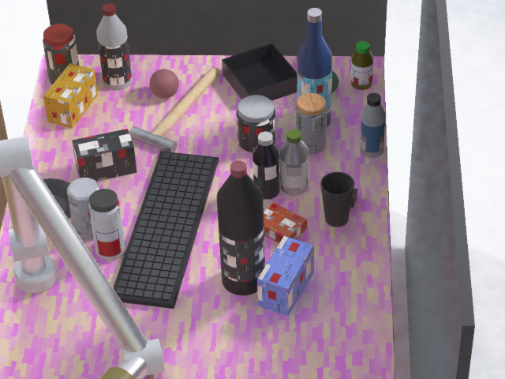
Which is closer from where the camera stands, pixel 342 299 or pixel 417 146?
pixel 342 299

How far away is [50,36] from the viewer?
3218 mm

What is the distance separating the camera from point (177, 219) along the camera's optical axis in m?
2.960

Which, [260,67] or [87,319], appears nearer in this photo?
[87,319]

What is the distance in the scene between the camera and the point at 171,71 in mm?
3241

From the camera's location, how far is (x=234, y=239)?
2716 mm

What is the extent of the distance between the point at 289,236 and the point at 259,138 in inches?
8.31

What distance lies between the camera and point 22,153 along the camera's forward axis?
8.353ft

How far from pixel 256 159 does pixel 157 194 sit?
0.233m

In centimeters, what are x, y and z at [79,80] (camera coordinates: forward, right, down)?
(319.8, -38.9, -24.4)

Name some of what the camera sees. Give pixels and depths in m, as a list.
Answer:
- bottle (315, 62): 3.038 m
- cup (337, 197): 2.882 m

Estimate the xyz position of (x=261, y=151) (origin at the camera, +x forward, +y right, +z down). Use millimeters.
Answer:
(2938, 19, -79)

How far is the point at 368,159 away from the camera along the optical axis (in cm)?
310.1

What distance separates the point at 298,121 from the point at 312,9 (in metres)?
0.242

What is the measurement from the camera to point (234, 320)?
2.779m

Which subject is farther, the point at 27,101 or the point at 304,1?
the point at 27,101

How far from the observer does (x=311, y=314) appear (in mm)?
2784

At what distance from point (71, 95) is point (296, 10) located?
2.100ft
